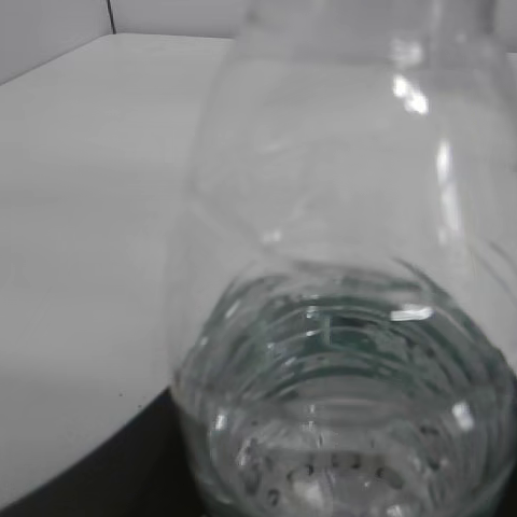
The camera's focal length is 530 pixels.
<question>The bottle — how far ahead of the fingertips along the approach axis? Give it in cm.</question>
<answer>15.5</answer>
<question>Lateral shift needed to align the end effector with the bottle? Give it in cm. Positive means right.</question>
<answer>+0.8</answer>
